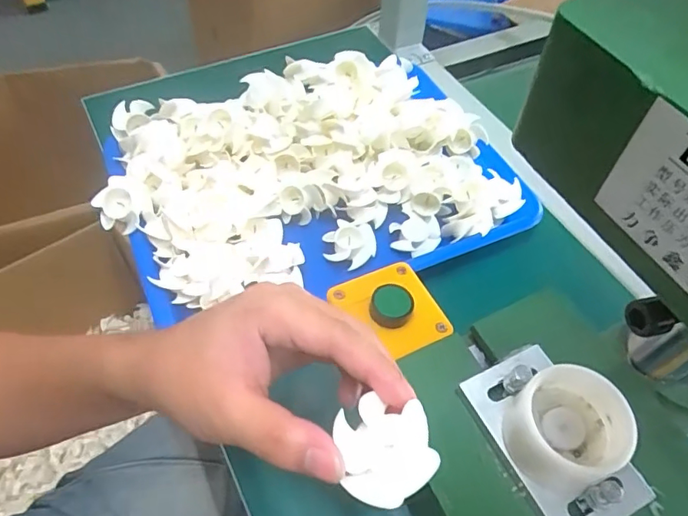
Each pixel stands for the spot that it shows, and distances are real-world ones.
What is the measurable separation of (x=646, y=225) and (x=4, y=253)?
965 mm

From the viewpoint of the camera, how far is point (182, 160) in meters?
0.430

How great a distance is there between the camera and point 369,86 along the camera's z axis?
1.630 feet

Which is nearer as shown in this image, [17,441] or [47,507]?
[17,441]

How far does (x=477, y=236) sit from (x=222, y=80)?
0.371m

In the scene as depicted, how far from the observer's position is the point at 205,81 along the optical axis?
60.7 cm

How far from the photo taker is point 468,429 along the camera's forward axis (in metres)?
0.300

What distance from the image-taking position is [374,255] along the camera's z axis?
429 mm

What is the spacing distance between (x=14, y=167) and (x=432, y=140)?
1107 millimetres

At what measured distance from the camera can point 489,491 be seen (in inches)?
11.01

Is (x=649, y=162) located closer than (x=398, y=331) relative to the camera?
Yes

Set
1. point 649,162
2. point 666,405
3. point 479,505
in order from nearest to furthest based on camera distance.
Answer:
point 649,162 → point 479,505 → point 666,405

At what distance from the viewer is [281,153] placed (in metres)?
0.444

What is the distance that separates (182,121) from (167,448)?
312 mm

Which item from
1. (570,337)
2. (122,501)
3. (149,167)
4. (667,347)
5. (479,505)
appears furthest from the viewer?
(122,501)

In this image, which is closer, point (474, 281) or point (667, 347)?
point (667, 347)

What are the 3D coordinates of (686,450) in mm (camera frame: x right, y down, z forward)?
(202, 113, 300)

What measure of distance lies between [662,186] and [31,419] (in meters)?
0.339

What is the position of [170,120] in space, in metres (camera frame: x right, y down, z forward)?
(-0.150, -0.119, 0.443)

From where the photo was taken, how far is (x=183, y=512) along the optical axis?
481mm

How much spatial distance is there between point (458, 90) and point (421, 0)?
115 mm

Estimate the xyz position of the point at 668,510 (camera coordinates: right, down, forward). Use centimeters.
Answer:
(17.7, 13.8, 27.8)

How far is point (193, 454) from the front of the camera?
50.0 cm
